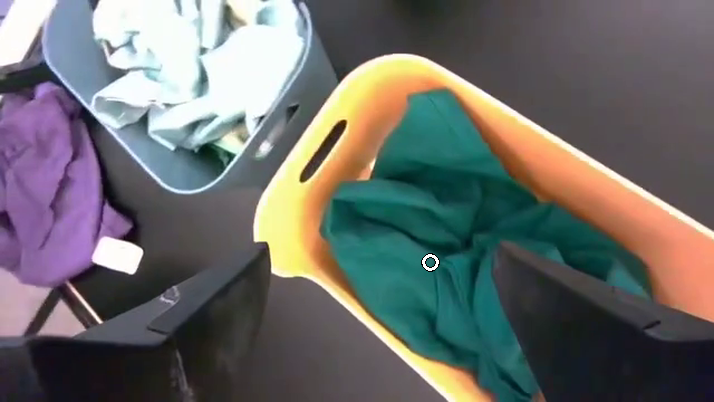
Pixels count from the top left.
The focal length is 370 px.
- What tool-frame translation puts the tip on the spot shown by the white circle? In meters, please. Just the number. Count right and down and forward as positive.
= [0.049, 0.095, 0.162]
